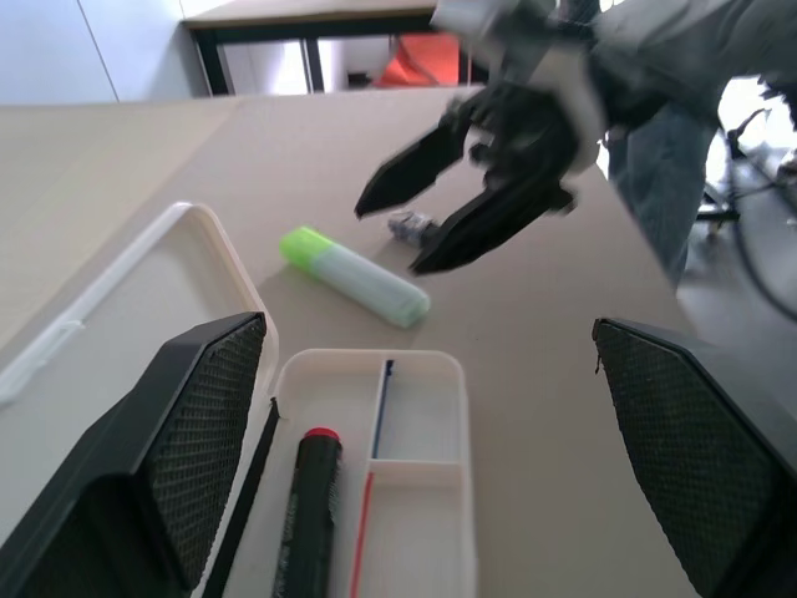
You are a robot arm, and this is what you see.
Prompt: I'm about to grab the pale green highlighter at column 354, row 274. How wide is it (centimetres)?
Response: Approximately 2.5 centimetres.

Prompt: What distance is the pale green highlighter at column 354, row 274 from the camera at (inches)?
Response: Approximately 11.3 inches.

